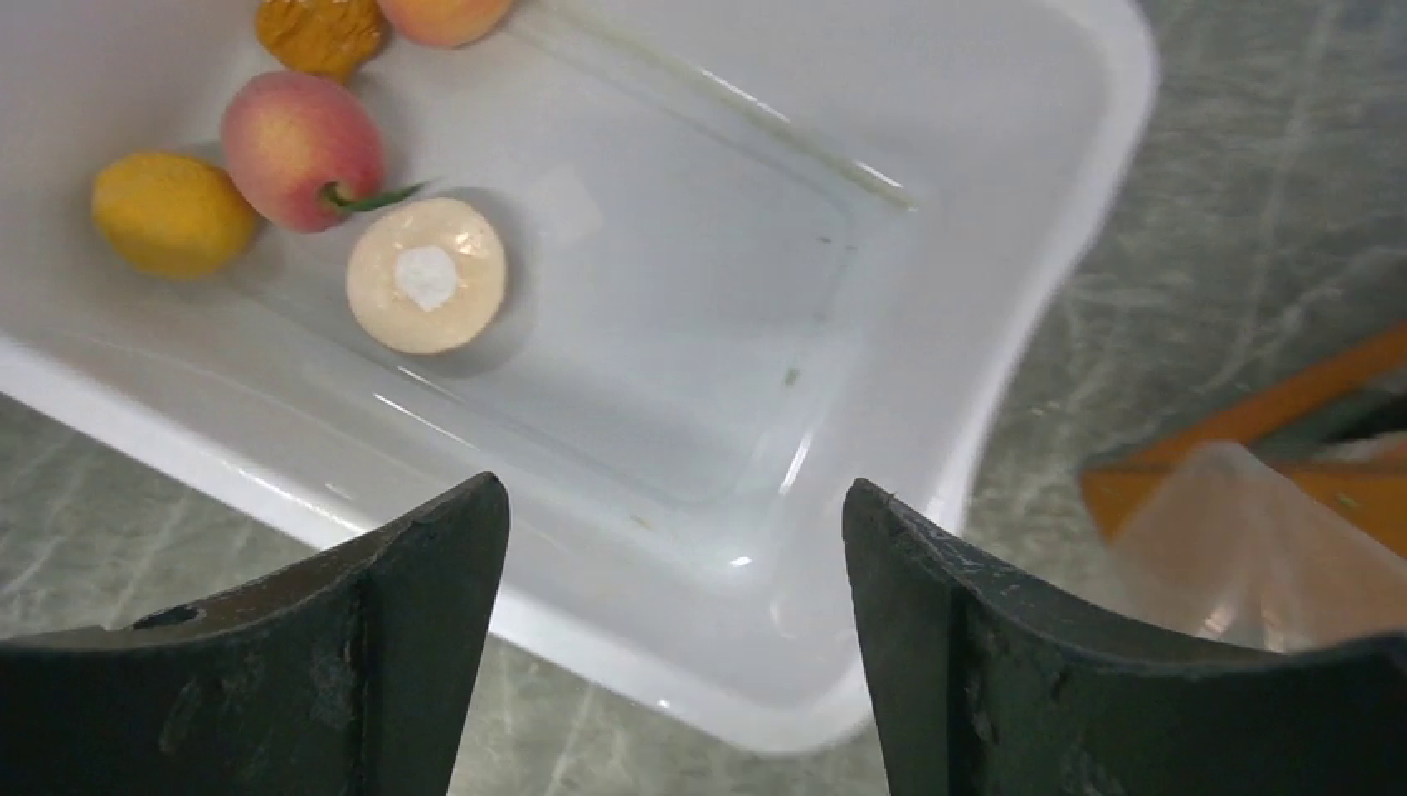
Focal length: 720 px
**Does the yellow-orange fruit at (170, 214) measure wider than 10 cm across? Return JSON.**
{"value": false}

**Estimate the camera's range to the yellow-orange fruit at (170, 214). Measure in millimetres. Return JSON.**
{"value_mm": 327}

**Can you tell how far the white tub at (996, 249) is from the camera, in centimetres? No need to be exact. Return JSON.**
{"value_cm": 30}

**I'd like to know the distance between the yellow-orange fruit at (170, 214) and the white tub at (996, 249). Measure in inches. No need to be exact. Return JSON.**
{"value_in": 15}

